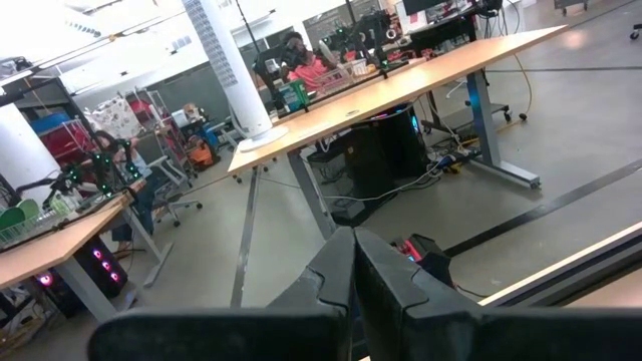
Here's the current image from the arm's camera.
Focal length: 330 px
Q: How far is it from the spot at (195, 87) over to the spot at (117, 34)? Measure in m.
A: 1.00 meters
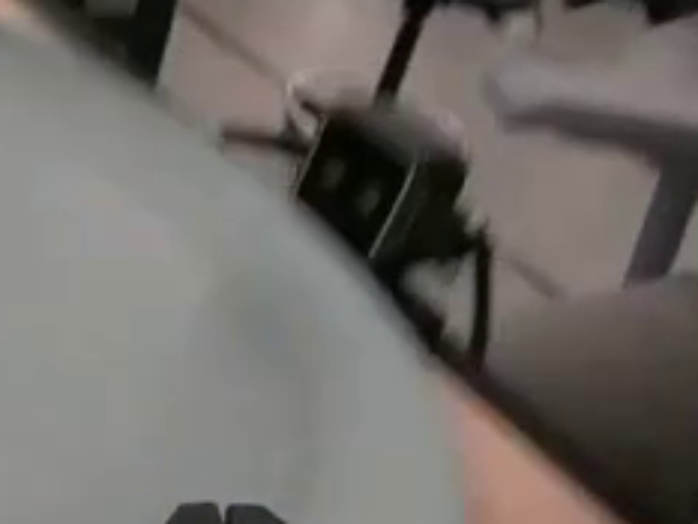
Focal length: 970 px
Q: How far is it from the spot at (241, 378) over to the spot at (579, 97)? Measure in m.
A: 0.73 meters
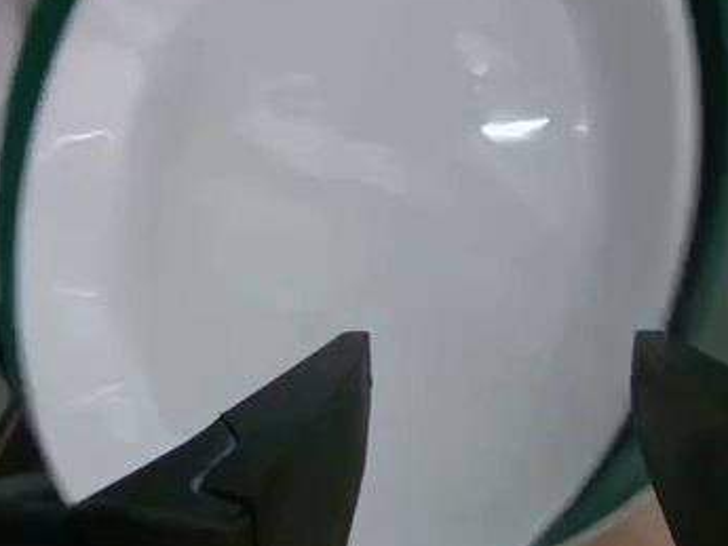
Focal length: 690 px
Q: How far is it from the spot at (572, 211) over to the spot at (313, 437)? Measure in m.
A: 0.11 meters
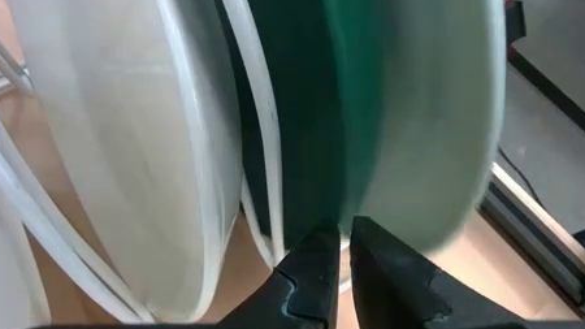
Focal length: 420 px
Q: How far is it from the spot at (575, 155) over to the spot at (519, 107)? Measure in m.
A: 0.23 meters
